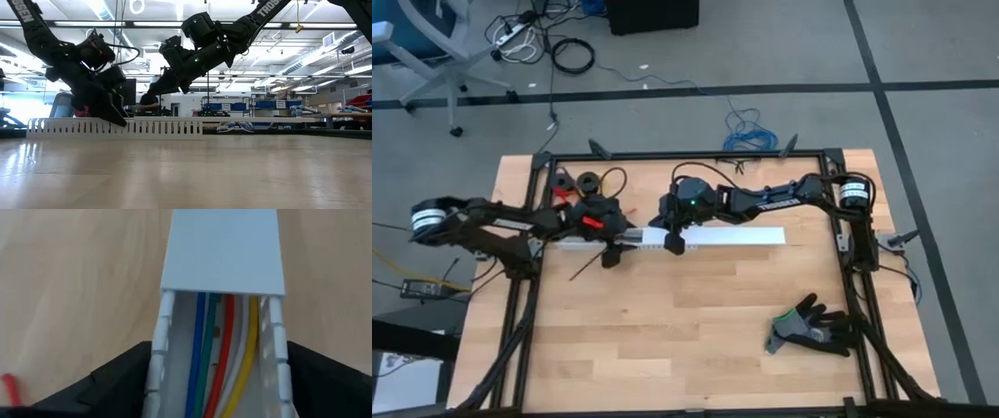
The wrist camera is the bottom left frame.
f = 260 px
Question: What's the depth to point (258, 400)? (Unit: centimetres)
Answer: Point (258, 400) sits about 11.9 cm away.

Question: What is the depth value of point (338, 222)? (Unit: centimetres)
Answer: 18.4 cm.

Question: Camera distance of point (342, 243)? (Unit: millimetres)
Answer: 174 mm, roughly.

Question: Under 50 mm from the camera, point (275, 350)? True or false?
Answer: false

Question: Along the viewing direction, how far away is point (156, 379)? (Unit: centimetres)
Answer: Estimated at 9.0 cm.

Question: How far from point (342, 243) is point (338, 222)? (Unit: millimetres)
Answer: Best guess: 21 mm.

